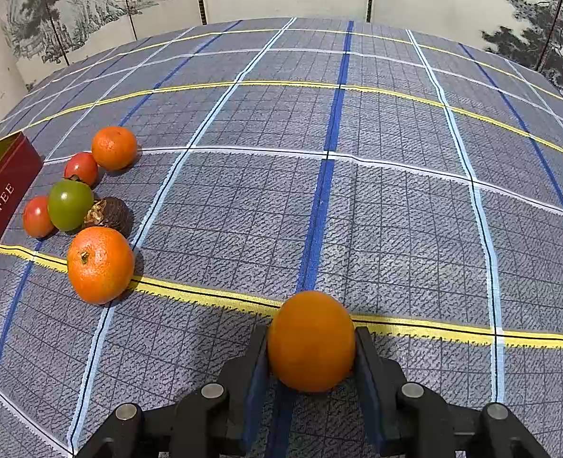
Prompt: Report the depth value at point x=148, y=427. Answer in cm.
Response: I'd estimate 6.2 centimeters.

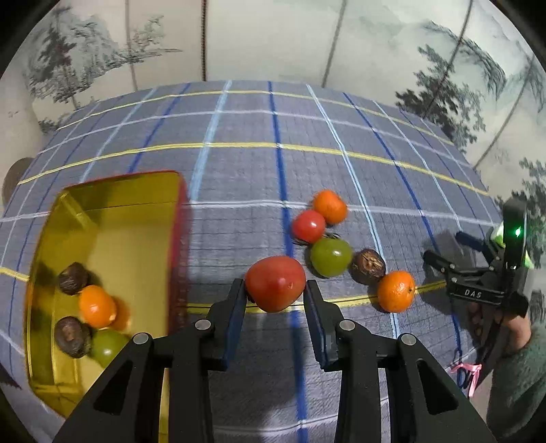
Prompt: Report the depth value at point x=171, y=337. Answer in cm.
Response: I'd estimate 7.0 centimeters.

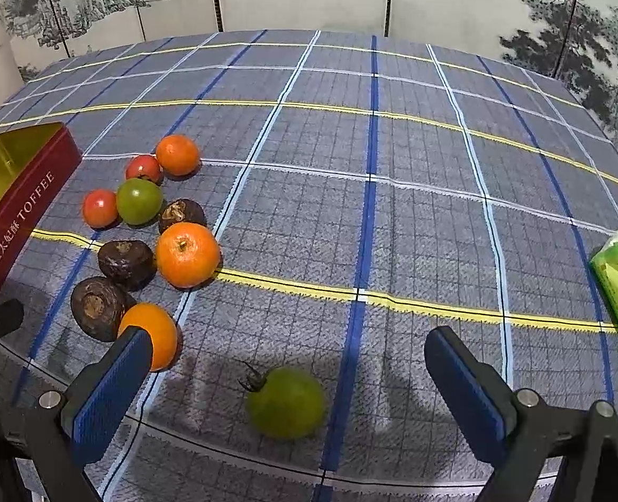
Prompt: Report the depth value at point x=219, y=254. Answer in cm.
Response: I'd estimate 21.6 centimeters.

